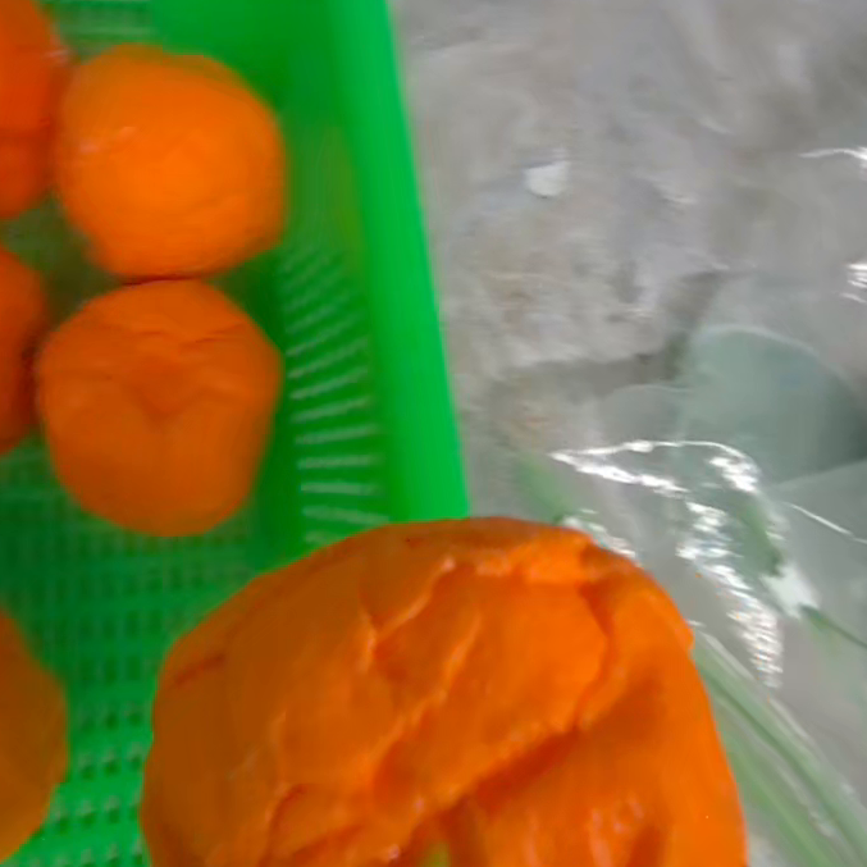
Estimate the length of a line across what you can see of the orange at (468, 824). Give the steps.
Physical size ≈ 5.3 cm
Edges: (142, 824), (743, 824)
Size in the image = 743 - 142 = 601 px
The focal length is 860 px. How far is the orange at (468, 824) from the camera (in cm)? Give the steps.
Depth = focal length * physical size / size in the image = 860 * 5.3 / 601 = 7.6 cm
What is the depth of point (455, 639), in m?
0.076
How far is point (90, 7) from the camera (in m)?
0.287
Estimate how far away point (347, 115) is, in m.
0.227
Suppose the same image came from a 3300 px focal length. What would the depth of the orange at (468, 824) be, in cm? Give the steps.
Depth = focal length * physical size / size in the image = 3300 * 5.3 / 601 = 29.1 cm
